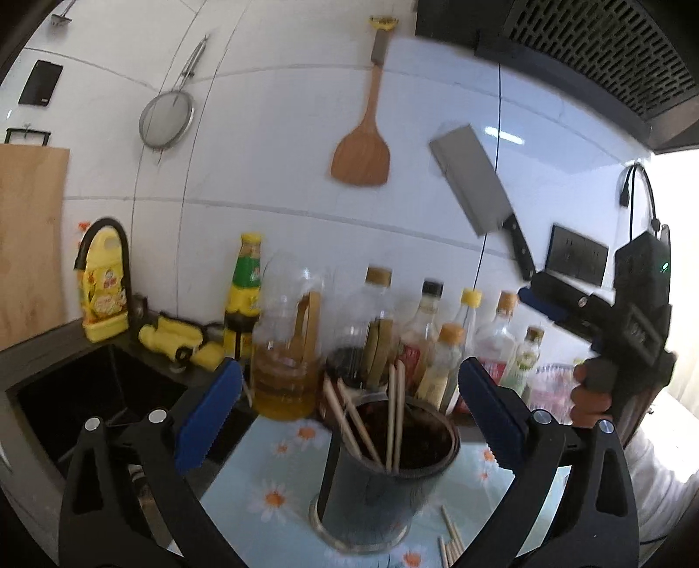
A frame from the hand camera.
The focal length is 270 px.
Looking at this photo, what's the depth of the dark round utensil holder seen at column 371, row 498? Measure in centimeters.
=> Around 15.6 centimetres.
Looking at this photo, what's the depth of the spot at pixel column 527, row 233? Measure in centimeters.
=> Around 40.1 centimetres.
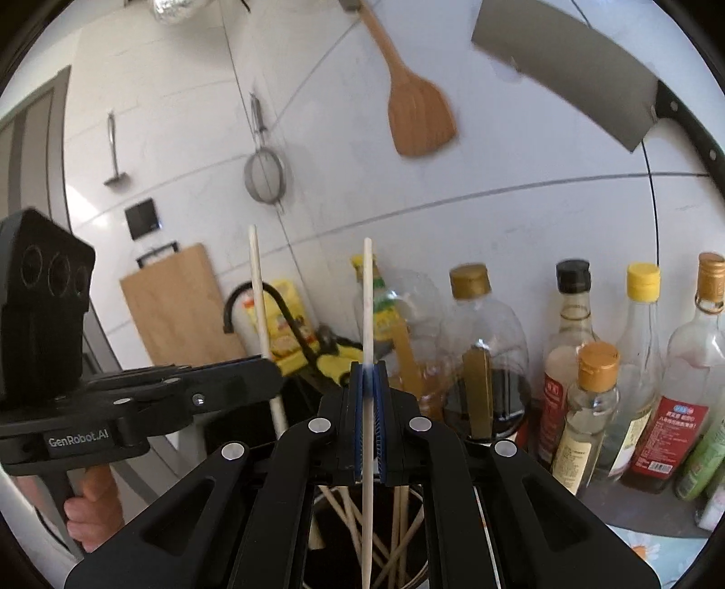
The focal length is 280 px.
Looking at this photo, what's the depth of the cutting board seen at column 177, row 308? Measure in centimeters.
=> Around 60.1 centimetres.
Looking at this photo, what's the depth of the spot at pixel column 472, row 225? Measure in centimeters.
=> Around 29.6 centimetres.
